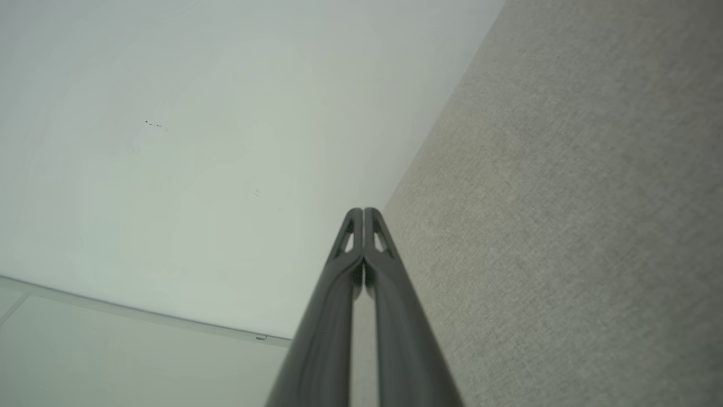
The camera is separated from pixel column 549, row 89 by 8.0 inches.
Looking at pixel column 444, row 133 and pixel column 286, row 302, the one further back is pixel column 286, row 302.
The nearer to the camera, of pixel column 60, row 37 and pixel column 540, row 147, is pixel column 540, row 147.
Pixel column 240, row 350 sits 40.7 inches from the camera.
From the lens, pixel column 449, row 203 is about 10.8 inches away.
